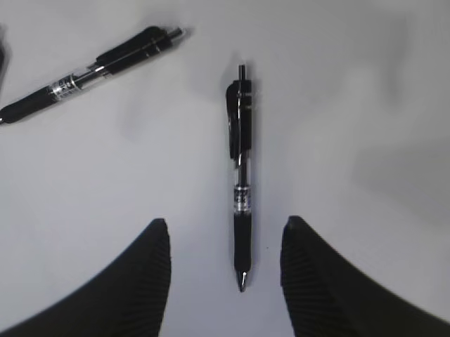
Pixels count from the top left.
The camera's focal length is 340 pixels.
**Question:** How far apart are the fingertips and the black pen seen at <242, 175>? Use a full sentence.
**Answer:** The distance separating the black pen seen at <242, 175> from the fingertips is 9.8 cm.

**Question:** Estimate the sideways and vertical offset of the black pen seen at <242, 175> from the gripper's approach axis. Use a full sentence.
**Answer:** To center the black pen seen at <242, 175> on the tool axis, the gripper moves 1.4 cm to the right and 2.9 cm down.

